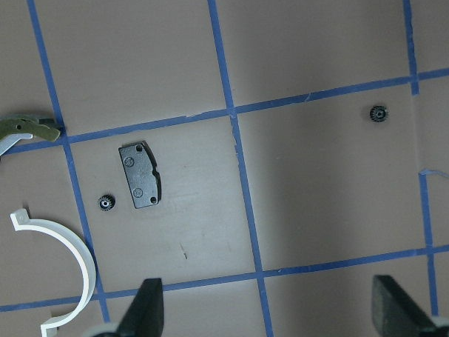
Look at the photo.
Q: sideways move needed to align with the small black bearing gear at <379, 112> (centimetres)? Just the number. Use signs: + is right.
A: 17.2
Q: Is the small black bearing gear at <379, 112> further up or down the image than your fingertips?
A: up
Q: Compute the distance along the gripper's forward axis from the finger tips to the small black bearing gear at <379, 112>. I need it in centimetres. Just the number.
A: 29.9
